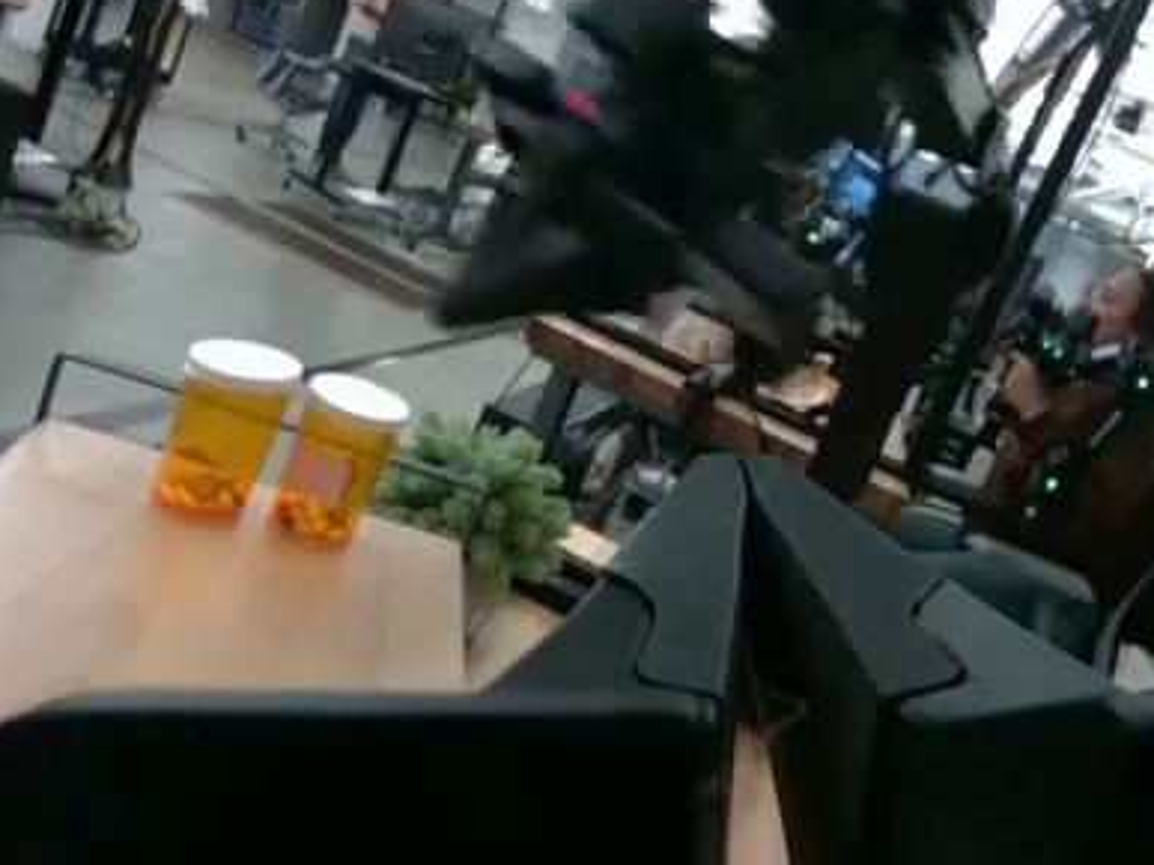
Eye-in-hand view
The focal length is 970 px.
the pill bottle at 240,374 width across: 3.8 centimeters
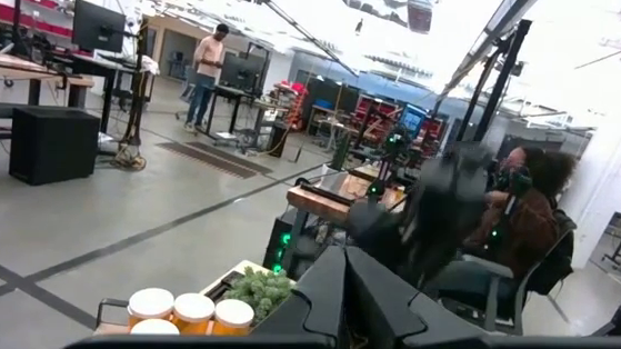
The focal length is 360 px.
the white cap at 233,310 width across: 4.3 centimeters
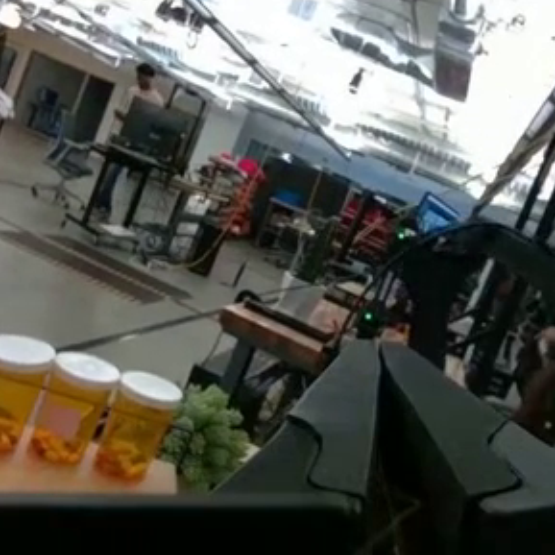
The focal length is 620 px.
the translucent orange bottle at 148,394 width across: 3.9 centimeters
